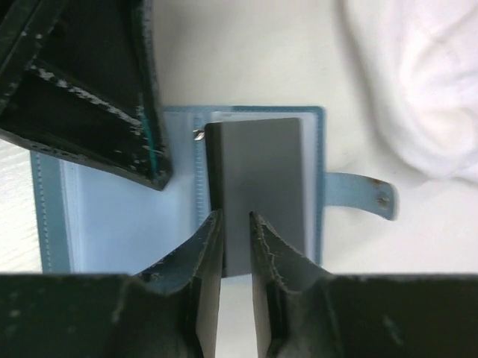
(1) Fingertips: closer than 2.8 inches to the white cloth at 458,59?
a: Yes
b: No
Solution: b
